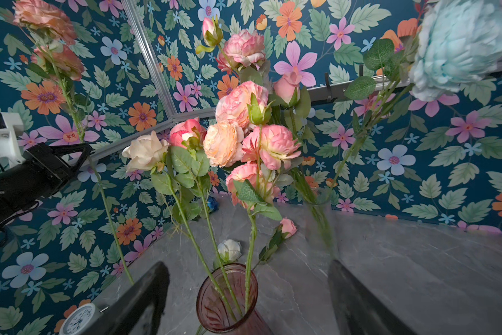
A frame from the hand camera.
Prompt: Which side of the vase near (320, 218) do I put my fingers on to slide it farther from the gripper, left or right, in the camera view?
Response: Left.

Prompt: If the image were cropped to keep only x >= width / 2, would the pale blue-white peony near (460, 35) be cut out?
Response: No.

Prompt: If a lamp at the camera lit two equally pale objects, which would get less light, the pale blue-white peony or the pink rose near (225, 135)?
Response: The pink rose.

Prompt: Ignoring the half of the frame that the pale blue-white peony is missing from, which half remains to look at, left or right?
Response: Right.

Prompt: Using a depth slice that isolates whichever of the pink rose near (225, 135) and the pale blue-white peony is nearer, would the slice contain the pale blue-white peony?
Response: Yes.

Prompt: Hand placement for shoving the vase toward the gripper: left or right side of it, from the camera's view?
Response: Right.

